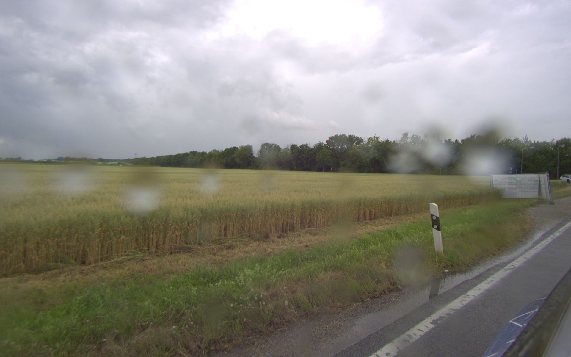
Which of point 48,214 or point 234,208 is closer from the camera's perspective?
point 48,214

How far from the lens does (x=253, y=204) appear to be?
8.05m

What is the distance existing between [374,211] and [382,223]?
135 centimetres

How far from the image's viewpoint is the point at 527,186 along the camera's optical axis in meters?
21.9

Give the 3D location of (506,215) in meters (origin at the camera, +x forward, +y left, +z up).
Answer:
(9.99, -7.61, -1.32)

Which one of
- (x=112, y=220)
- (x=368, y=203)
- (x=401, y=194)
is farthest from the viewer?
(x=401, y=194)

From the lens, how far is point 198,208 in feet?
23.4

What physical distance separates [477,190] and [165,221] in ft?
61.5

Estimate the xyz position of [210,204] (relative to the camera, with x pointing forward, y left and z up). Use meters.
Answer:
(7.53, 1.83, -0.71)

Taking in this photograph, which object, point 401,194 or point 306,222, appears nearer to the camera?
point 306,222

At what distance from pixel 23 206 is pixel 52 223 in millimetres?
1858

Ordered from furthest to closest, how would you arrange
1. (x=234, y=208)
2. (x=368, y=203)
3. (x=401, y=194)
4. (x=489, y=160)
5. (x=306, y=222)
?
(x=489, y=160) → (x=401, y=194) → (x=368, y=203) → (x=306, y=222) → (x=234, y=208)

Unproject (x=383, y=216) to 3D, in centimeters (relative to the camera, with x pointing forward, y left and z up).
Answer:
(1187, -410, -160)

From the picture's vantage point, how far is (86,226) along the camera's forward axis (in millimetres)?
5733

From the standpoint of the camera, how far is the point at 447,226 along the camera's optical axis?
7748mm

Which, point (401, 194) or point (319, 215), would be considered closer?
point (319, 215)

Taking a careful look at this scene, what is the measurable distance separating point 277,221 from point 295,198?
120 centimetres

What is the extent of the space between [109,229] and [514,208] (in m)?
16.1

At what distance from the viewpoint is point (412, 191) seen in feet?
46.2

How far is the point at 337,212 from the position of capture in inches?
408

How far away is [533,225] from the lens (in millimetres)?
8829

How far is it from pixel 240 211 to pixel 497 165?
93356mm

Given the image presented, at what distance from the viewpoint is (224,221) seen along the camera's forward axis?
7.64 m
